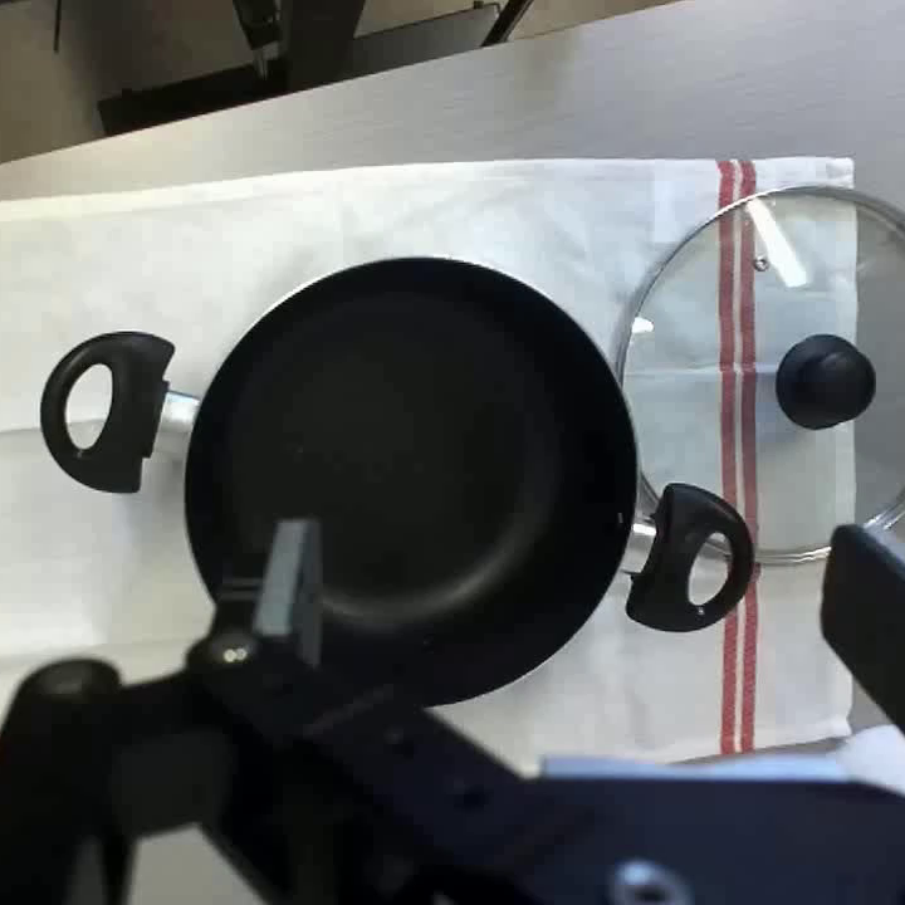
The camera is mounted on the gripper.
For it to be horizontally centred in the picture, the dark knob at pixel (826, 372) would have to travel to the left.
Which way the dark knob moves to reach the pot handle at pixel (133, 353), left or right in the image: left.
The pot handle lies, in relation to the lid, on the left side of it in the image.
